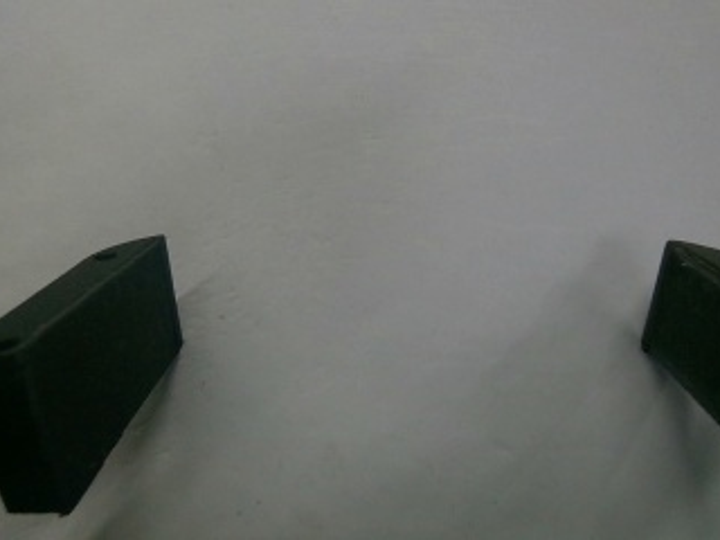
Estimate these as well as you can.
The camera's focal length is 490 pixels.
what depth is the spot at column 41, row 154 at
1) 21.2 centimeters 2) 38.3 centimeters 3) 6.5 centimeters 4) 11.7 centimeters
4)
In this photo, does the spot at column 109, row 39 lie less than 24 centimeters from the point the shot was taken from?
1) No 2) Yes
2)
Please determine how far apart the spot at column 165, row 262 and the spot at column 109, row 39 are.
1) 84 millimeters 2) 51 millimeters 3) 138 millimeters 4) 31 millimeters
1)
